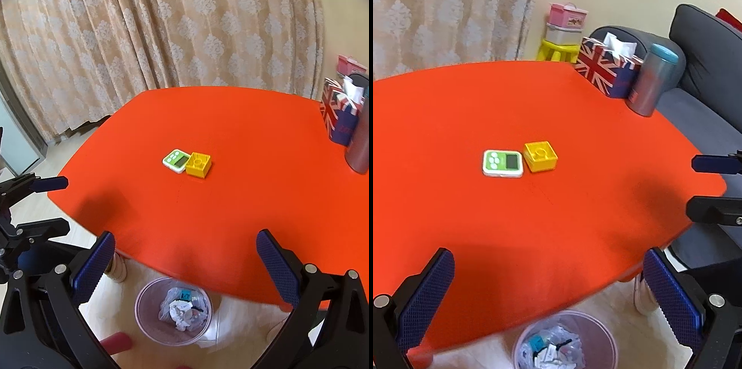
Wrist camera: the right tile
> Does the yellow block at x=541, y=157 fit in 6cm of space side to side?
yes
> Find the true width of the green timer at x=502, y=163. Report lengths in cm. Just the number.
4.9
> How far does the yellow block at x=541, y=157 lie from the point of view of this shot in cm? Just the number.
28.2
> In terms of distance to the camera, which is greater: the Union Jack tissue box at x=605, y=68 or the green timer at x=502, y=163?
Union Jack tissue box
